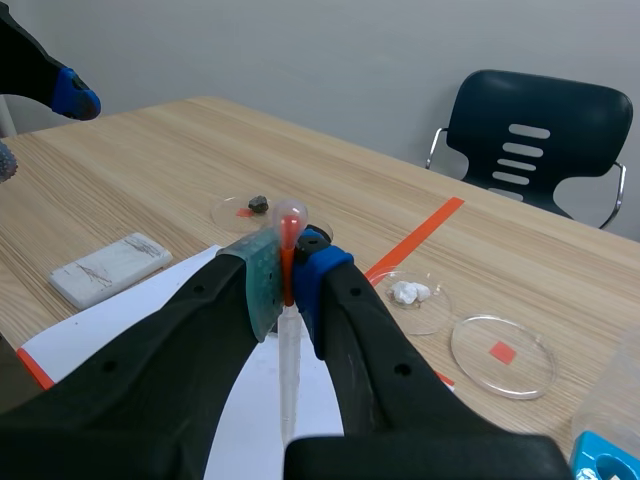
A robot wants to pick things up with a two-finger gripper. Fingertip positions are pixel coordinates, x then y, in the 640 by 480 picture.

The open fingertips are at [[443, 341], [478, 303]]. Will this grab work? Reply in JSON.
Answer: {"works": false, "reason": "misses"}

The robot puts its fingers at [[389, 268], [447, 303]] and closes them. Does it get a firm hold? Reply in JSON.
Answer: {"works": false, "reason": "slips"}

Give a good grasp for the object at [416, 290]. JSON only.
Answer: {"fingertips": [[377, 278], [438, 313]]}

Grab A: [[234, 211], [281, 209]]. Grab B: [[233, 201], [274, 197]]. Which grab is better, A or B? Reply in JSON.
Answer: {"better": "A", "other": "misses"}

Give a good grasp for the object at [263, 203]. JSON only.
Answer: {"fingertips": [[235, 212], [279, 207]]}

